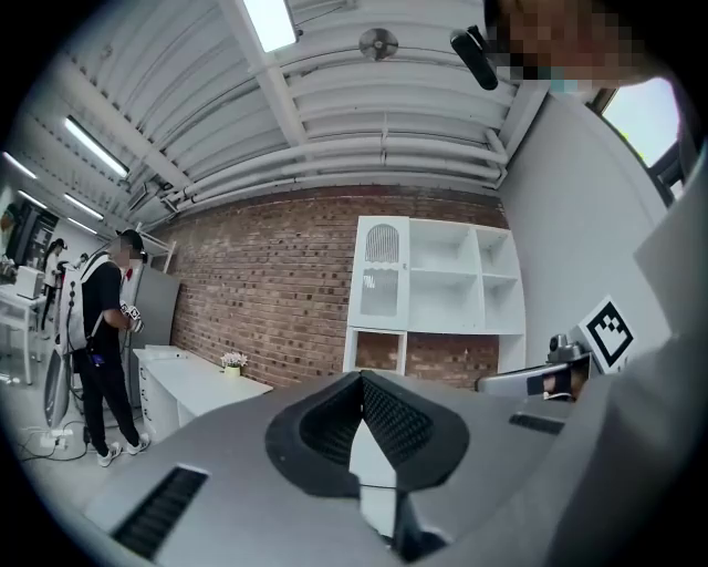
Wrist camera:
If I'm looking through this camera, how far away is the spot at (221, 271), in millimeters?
about 1366 millimeters
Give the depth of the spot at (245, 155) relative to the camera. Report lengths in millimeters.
about 1371 millimeters
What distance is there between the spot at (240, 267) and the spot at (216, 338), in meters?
about 0.686 meters
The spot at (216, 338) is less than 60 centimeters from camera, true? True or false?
false
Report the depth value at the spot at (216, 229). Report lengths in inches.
about 60.5 inches
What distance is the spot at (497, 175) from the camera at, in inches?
about 38.3 inches
